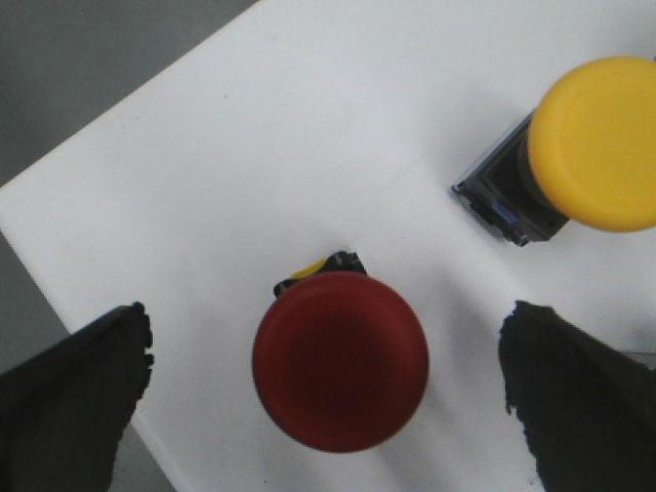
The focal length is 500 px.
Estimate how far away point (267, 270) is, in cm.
18.4
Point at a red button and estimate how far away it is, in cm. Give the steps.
Location: (340, 351)
Edges: (261, 322), (419, 401)
Size in the image = sqrt((419 - 261)^2 + (401 - 322)^2) = 177 px
True size: about 3.8 cm
Depth = focal length * true size / size in the image = 500 * 3.8 / 177 = 10.7 cm
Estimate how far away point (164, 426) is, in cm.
18.3
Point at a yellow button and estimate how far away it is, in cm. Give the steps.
Location: (592, 125)
Edges: (592, 62), (592, 226)
Size in the image = 226 - 62 = 164 px
True size: about 3.6 cm
Depth = focal length * true size / size in the image = 500 * 3.6 / 164 = 11.0 cm
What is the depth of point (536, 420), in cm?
9.9
